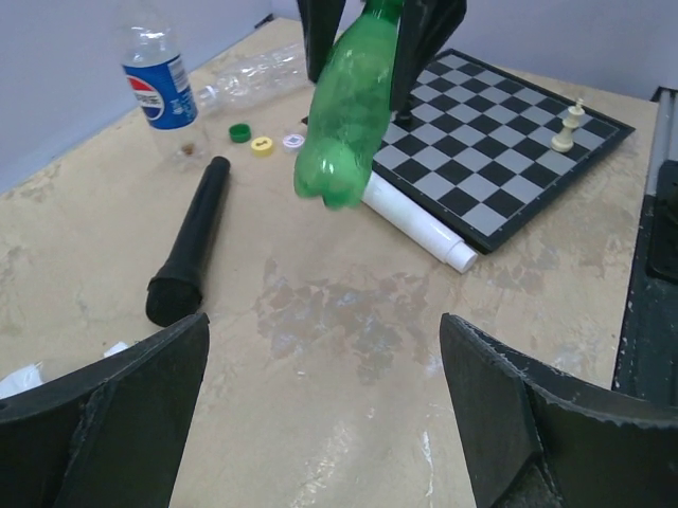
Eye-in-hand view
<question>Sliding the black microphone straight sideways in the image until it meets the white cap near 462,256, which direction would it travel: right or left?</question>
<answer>right</answer>
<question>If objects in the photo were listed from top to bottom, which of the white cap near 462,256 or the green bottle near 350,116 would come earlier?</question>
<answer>the green bottle</answer>
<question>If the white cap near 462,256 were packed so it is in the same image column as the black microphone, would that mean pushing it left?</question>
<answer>yes</answer>
